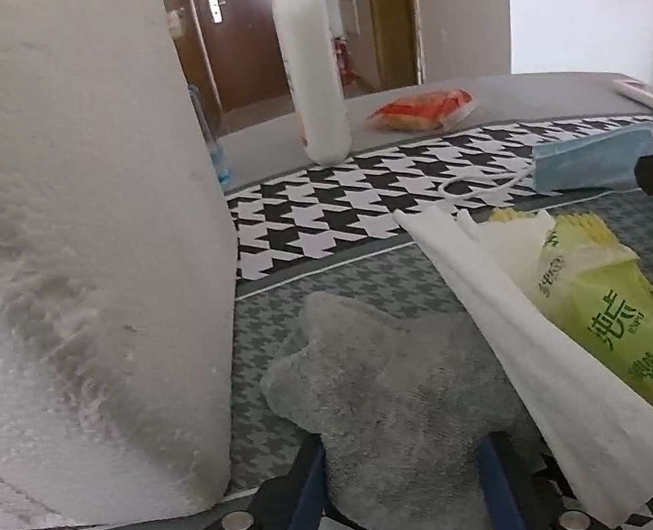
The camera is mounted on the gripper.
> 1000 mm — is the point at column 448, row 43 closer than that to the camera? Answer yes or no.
no
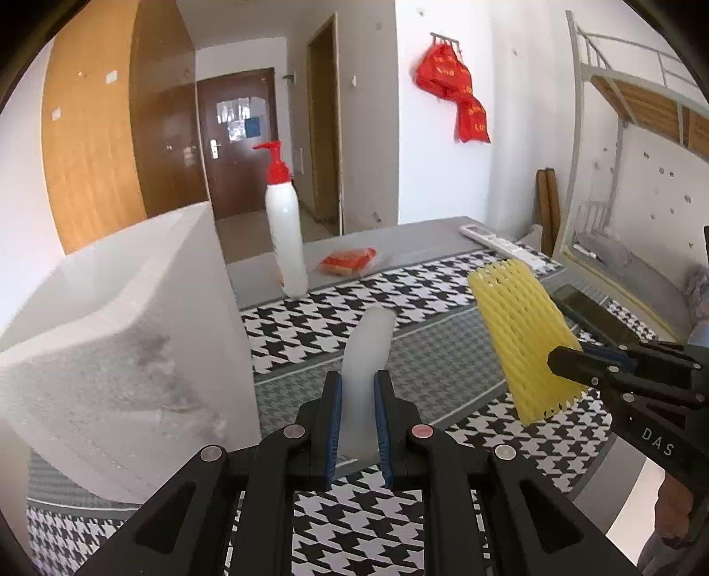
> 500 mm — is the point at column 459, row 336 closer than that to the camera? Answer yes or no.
yes
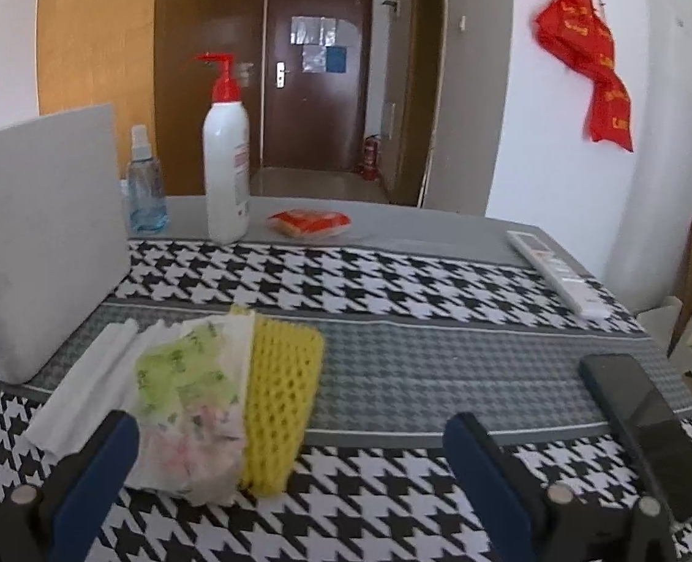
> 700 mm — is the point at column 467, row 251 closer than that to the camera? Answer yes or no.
yes
